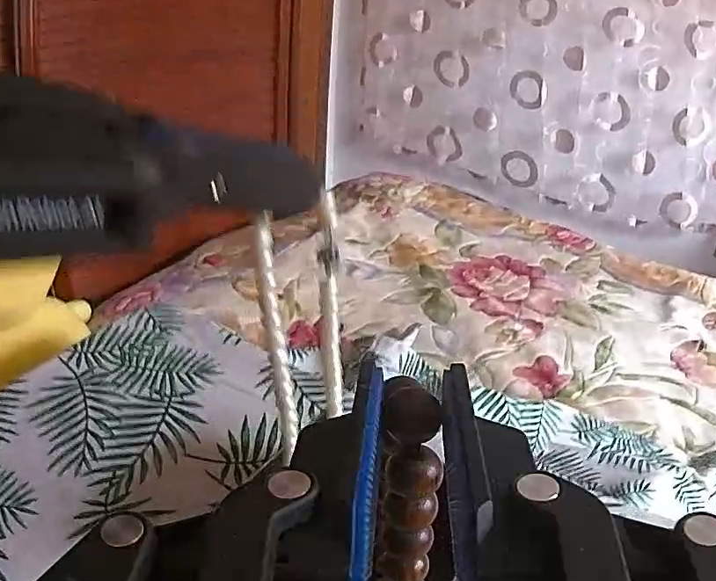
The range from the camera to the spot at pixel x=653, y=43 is 155cm.
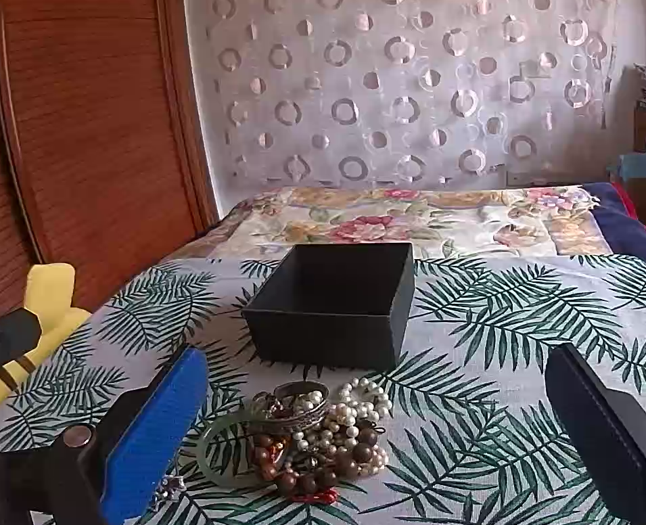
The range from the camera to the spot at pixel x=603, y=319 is 32cm.
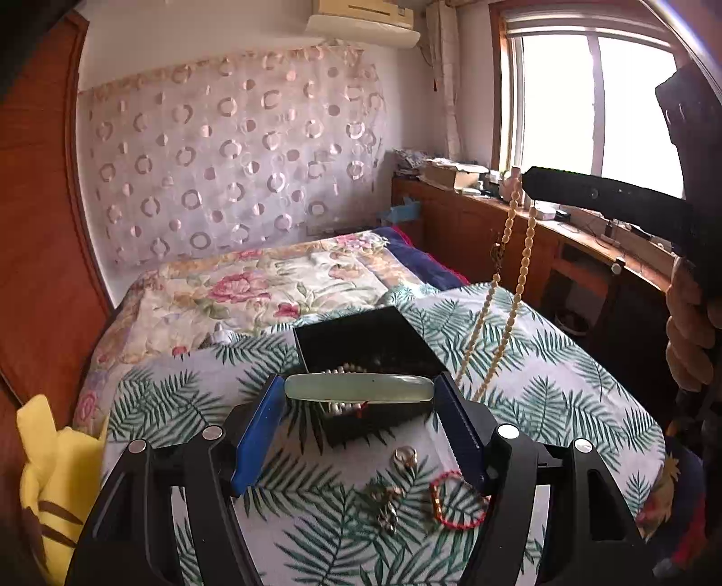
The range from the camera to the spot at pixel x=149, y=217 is 148cm.
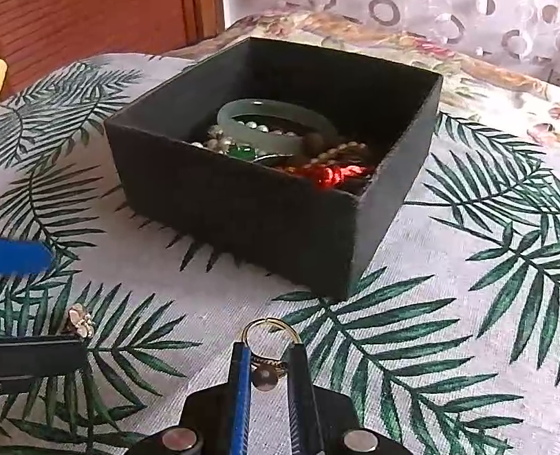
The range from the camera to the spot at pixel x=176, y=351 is 16cm.
